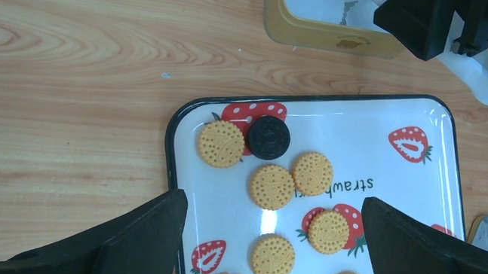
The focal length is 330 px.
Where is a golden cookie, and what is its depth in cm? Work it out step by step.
Location: (220, 144)
Opposite edges: (221, 120), (221, 167)
Apparent size = 167 − 120 = 47 px
Physical size ≈ 4.7 cm
Depth = focal length × physical size ÷ apparent size = 330 × 4.7 ÷ 47 = 33.0 cm
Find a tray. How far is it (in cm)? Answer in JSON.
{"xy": [345, 126], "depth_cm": 38.2}
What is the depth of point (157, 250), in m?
0.115
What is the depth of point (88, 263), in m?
0.074
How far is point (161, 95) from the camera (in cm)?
32.4
